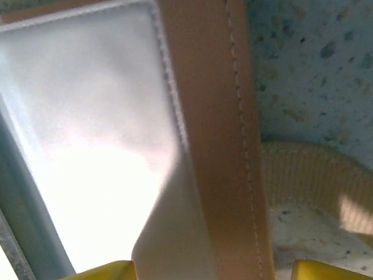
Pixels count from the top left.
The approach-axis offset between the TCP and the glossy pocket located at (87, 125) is 1.2 cm.
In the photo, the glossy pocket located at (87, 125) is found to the left of the gripper.
